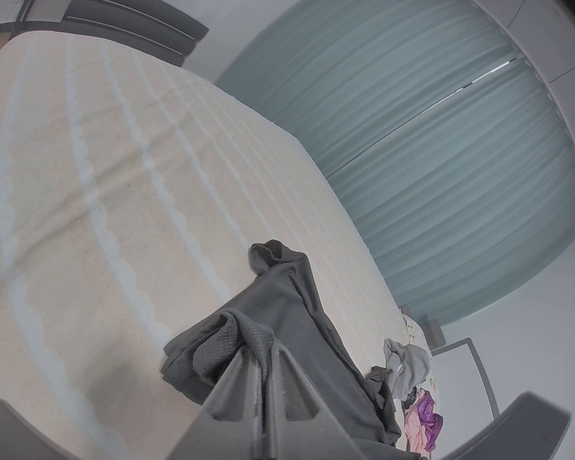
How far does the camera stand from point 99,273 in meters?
0.09

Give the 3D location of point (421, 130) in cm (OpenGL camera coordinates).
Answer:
(102.1, 76.4, -122.3)

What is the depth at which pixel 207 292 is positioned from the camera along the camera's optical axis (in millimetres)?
163

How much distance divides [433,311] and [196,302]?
2.07 metres

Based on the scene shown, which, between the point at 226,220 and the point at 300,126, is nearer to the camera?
the point at 226,220

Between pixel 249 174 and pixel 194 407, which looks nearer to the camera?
pixel 194 407

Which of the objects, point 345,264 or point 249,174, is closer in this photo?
point 249,174

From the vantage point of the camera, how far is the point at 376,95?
128.6 cm

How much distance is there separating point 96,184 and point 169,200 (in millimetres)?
75

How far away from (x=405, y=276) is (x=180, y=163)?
5.735 feet

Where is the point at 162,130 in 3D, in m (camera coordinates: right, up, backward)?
(-0.174, 0.150, -0.226)

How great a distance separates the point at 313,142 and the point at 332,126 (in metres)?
0.20

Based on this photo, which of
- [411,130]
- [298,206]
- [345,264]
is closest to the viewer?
[298,206]

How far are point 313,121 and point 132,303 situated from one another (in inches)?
68.61

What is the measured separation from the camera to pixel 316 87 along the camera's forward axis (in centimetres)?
143.0

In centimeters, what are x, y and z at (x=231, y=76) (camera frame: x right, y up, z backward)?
(-53.9, 163.9, -167.3)

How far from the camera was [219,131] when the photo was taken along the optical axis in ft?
1.20

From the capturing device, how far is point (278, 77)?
4.986ft

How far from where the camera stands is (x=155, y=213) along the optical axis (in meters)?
0.16

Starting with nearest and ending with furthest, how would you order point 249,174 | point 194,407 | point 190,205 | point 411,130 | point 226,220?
point 194,407, point 190,205, point 226,220, point 249,174, point 411,130

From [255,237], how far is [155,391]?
0.22 metres

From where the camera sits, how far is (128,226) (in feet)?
0.42

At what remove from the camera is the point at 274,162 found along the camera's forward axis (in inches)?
20.99
